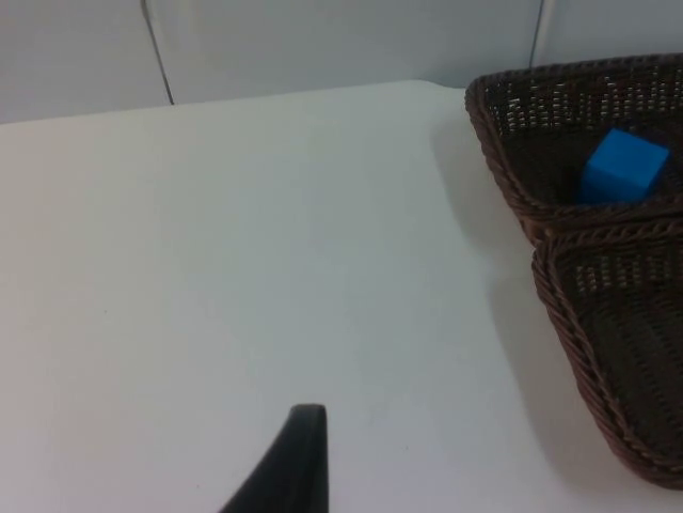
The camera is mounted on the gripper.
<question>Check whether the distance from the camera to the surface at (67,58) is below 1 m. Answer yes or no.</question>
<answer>Yes.</answer>
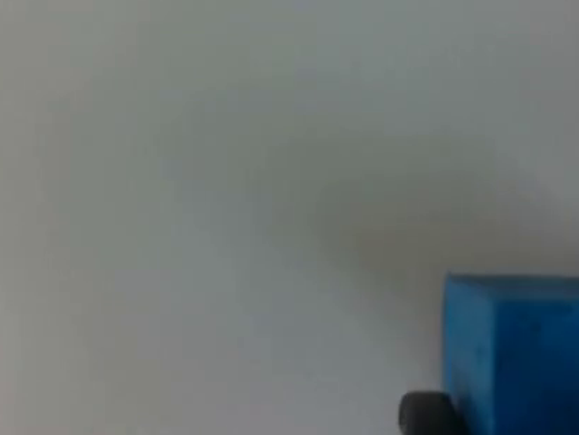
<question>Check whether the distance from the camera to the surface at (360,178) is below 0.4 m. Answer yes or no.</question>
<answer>Yes.</answer>
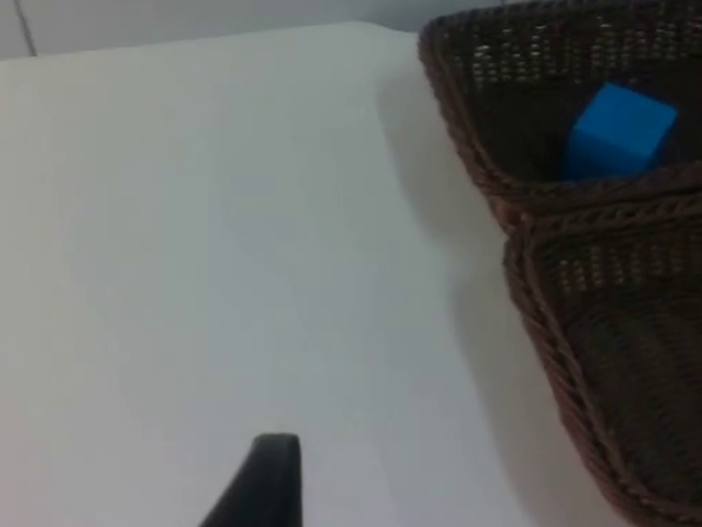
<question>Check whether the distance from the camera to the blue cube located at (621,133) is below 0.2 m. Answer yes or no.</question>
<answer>No.</answer>
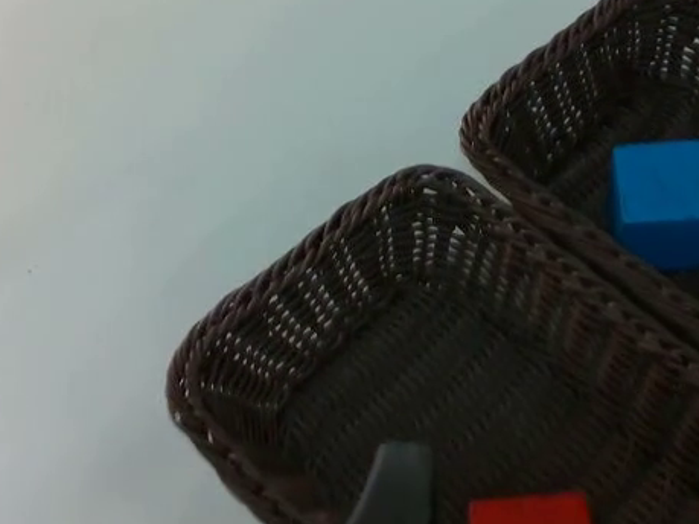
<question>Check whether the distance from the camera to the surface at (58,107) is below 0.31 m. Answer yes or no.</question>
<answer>No.</answer>
